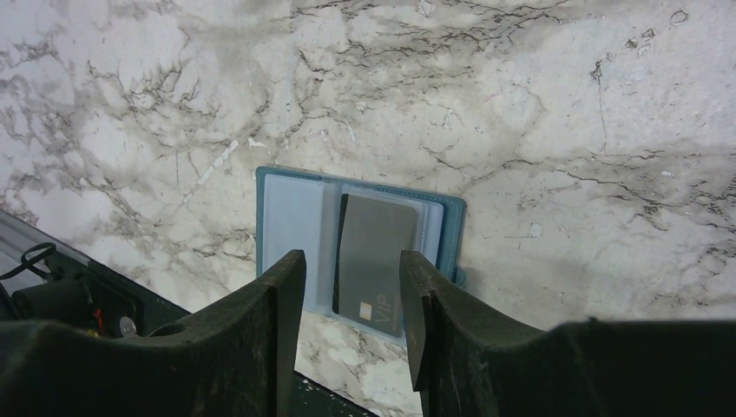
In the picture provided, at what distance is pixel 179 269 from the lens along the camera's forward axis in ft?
1.188

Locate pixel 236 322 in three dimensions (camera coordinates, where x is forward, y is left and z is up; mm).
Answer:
(77, 28, -23)

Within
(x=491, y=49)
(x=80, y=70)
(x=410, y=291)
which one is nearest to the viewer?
(x=410, y=291)

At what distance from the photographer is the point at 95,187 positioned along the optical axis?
41.4 cm

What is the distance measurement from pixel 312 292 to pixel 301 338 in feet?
0.171

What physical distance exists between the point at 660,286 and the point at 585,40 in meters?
0.126

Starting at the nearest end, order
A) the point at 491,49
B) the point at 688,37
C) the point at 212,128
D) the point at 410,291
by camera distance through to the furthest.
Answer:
the point at 410,291
the point at 688,37
the point at 491,49
the point at 212,128

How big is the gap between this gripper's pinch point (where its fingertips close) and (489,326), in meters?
0.082

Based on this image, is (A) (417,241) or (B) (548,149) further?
(A) (417,241)

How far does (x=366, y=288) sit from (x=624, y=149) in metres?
0.163

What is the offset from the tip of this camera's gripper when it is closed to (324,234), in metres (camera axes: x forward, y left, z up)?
(0.109, 0.025, 0.002)

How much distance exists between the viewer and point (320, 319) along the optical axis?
0.287 metres

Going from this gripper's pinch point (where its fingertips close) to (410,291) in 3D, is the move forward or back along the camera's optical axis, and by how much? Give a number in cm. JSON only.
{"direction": "back", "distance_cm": 2.2}

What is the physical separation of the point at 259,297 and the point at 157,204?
0.326 m

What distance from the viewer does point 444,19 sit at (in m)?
0.212

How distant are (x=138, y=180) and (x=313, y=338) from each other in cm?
24.2

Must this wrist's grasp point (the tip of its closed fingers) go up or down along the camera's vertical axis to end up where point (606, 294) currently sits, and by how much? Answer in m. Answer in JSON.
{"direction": "down", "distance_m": 0.025}

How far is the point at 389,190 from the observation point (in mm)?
238

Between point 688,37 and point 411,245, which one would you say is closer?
point 688,37

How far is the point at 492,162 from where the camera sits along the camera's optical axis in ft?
0.692

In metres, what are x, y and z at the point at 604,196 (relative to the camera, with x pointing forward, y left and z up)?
(0.188, -0.118, 0.007)

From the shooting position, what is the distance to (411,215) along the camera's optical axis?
22.4cm

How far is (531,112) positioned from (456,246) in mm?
84

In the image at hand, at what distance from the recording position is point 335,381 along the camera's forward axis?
28.9cm

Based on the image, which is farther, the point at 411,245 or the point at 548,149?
the point at 411,245

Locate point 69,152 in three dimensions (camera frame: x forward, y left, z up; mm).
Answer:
(429, 347, 68)

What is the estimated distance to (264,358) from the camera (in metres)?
0.090
